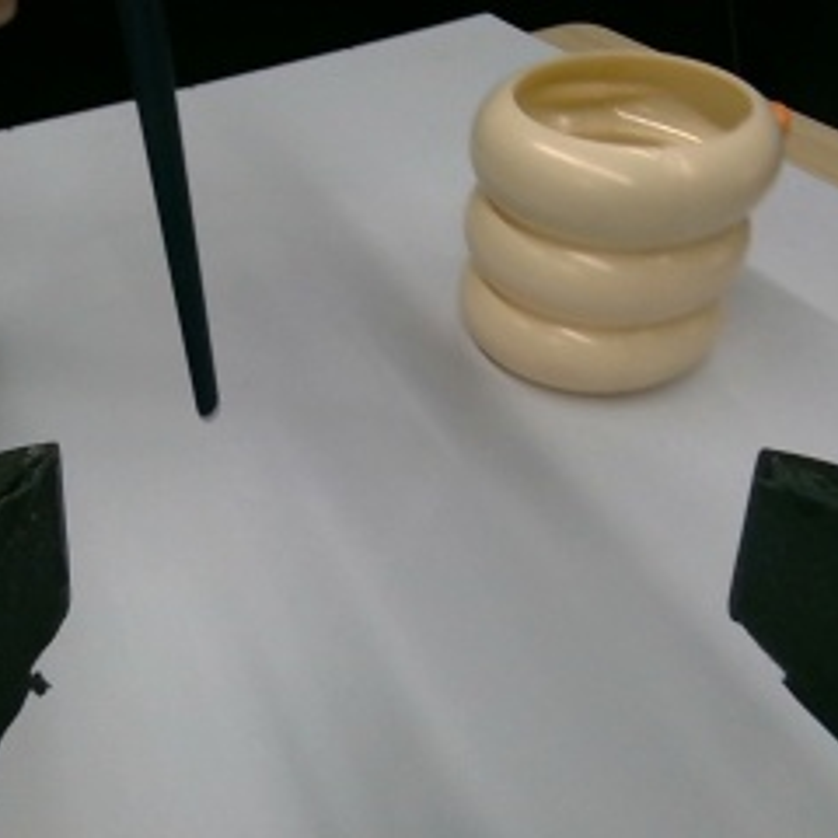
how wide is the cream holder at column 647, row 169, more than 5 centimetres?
yes
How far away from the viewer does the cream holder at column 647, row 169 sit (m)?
about 0.230 metres
